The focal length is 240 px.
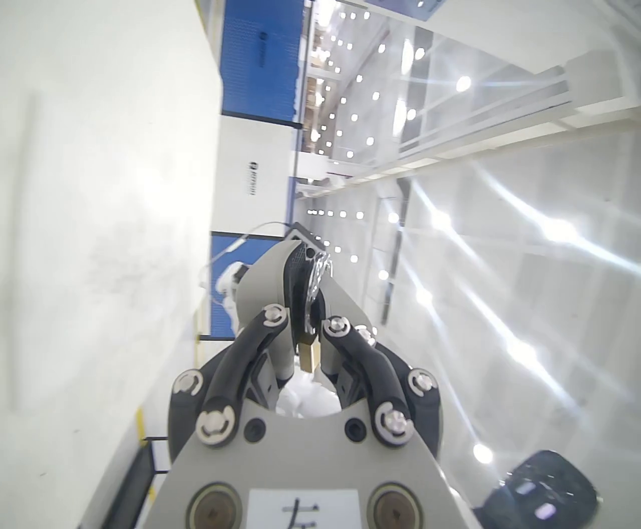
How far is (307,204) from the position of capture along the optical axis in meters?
7.54

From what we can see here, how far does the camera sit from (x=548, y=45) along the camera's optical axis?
2098 mm

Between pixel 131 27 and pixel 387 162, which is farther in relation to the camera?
pixel 387 162

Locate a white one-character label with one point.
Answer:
(303,511)

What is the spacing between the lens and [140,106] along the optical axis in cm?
24.3

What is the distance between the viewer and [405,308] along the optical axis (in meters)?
5.09

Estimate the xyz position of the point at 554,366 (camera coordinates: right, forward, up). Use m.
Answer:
(3.337, 3.044, -1.405)

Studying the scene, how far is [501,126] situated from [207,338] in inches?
193.73

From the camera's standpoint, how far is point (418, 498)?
0.05 meters

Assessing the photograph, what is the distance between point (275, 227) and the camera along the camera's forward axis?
290.5 centimetres

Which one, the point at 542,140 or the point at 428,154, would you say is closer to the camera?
the point at 542,140

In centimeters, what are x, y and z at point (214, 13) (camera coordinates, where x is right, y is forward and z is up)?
(-98.1, 221.7, 252.5)

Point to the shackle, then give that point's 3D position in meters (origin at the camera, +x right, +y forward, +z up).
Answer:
(320, 271), at (0.004, 0.123, -0.003)

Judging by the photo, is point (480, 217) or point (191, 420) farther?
point (480, 217)

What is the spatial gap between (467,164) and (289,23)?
3.32 m

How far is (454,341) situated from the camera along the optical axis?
13.839ft

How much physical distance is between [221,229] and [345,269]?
4550mm

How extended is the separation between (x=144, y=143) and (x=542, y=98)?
4.28m

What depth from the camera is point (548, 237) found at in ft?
9.94
